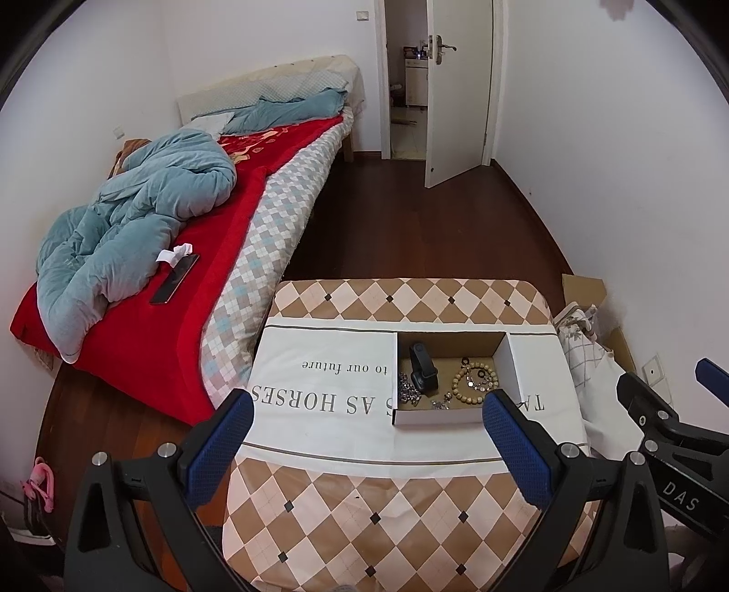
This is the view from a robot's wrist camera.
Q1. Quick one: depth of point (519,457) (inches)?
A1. 3.0 inches.

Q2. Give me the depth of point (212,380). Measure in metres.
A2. 0.461 metres.

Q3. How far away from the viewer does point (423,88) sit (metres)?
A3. 3.485 metres.

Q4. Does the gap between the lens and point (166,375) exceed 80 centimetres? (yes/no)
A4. No.

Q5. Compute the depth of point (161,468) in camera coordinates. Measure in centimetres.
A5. 5.4 centimetres.

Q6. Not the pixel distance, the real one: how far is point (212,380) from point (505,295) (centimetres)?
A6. 61.1 centimetres.

